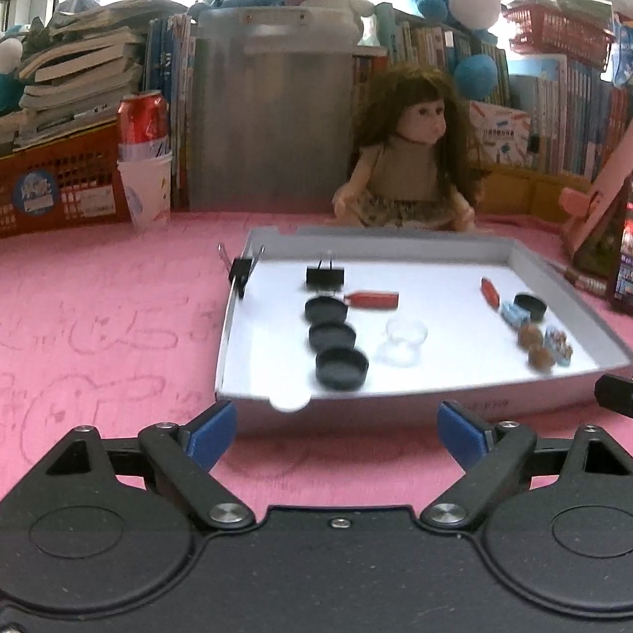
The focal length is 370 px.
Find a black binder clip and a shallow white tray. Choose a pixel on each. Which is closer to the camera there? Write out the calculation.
Black binder clip: at (323, 277), depth ~ 32.2 cm
Shallow white tray: at (606, 344), depth ~ 26.1 cm
Depths: 26.1 < 32.2
Closer to the camera: shallow white tray
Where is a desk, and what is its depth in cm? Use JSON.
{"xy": [67, 319], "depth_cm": 27.1}
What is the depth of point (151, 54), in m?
0.374
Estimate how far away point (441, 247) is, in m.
0.397
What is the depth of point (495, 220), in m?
0.559
